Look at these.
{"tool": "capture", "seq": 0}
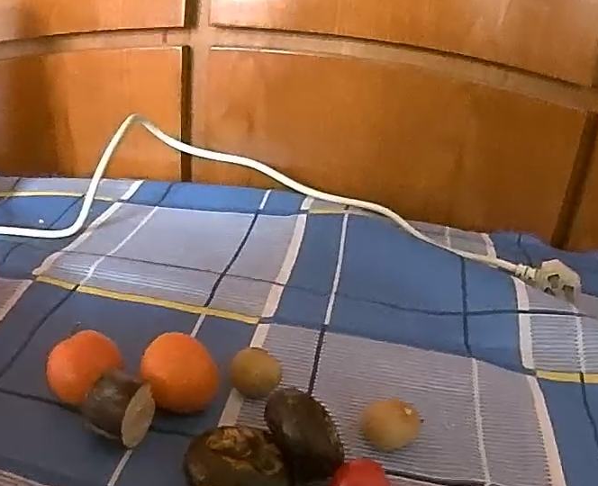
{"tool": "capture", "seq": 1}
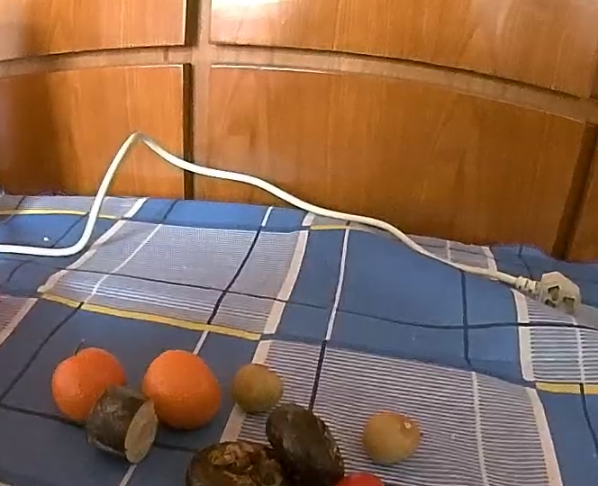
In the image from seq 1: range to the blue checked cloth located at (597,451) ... 27.2 cm
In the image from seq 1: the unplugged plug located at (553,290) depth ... 41.1 cm
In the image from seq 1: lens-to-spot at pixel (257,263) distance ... 44.7 cm
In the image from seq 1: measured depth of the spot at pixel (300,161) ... 55.0 cm
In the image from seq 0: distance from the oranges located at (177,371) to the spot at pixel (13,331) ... 13.7 cm
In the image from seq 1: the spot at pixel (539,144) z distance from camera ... 50.1 cm
